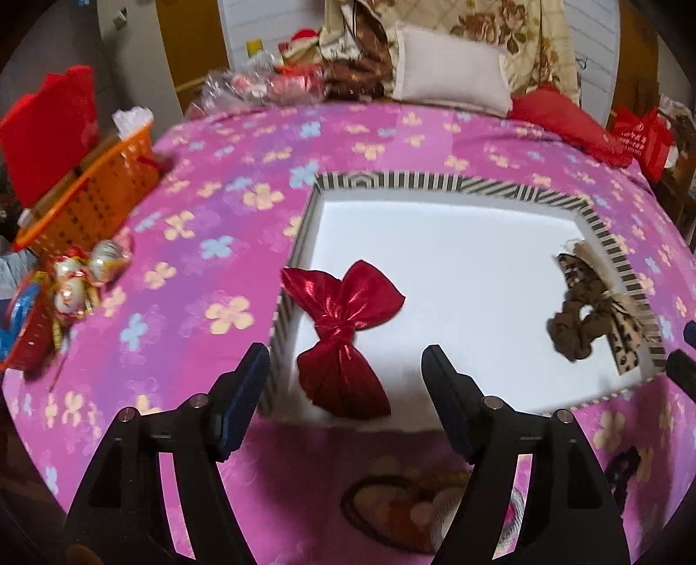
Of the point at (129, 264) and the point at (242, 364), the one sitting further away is the point at (129, 264).
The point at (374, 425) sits 143 mm from the camera.
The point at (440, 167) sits 324 mm from the camera.
